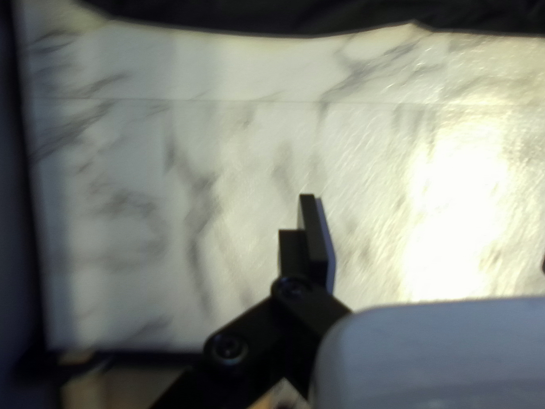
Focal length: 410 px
Distance of the point at (519,204) from the lens?

Around 49.3 centimetres

Say the depth of the point at (398,389).

Around 6.4 centimetres

Kindly provide the distance between the point at (282,26) and the point at (398,389).

Around 42.9 centimetres

